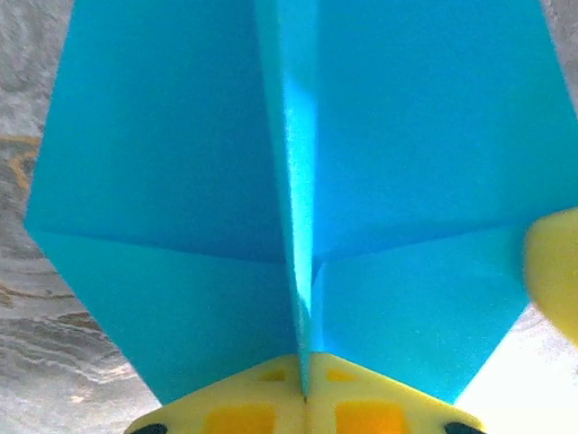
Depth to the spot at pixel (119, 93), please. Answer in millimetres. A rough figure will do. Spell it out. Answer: seventy-six millimetres
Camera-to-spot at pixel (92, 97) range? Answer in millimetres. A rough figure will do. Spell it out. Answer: seventy-seven millimetres
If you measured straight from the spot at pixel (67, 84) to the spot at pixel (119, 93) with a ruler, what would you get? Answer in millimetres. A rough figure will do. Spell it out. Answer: ten millimetres
